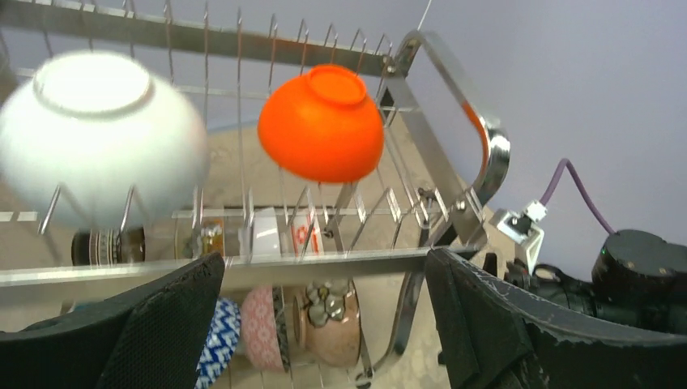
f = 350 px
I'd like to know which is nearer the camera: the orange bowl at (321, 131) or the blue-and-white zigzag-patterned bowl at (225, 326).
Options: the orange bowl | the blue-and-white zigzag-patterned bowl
the orange bowl
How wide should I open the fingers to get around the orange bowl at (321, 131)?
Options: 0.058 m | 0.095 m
0.095 m
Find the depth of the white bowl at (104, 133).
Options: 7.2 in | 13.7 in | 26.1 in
7.2 in
